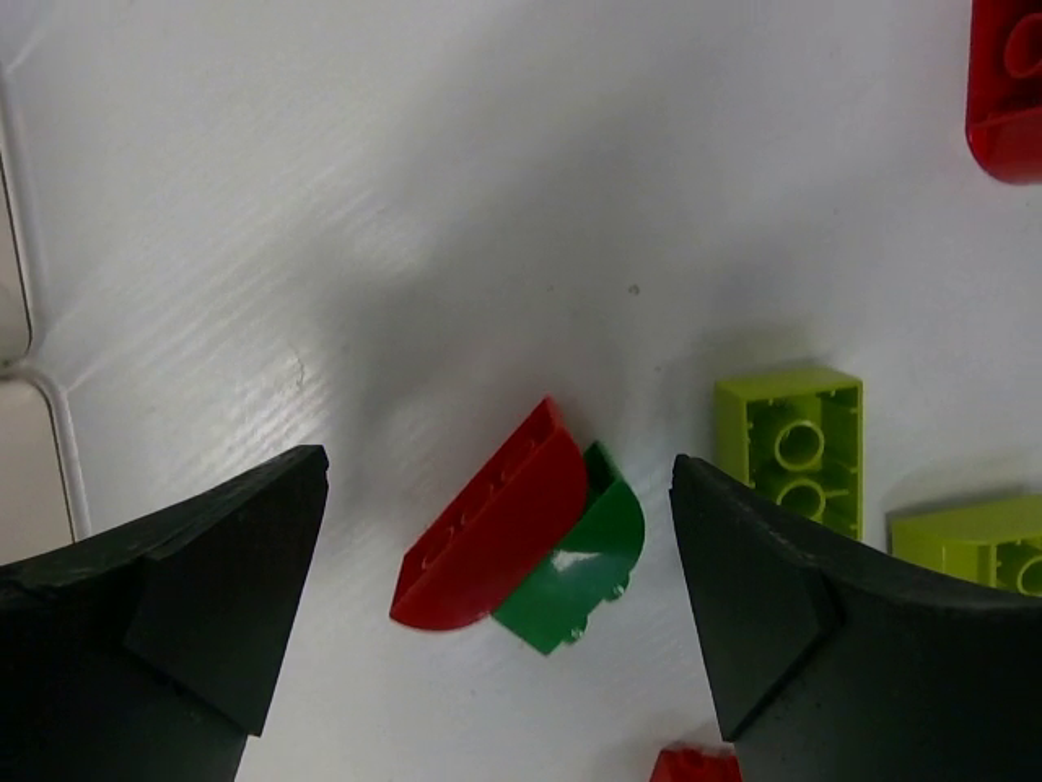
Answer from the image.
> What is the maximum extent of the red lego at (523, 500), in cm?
It's about 6.0 cm long.
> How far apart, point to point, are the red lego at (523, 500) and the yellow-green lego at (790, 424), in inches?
It's about 2.8 in.
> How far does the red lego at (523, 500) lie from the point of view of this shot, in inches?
Depth: 5.9 in.
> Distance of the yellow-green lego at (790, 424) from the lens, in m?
That's 0.160 m.
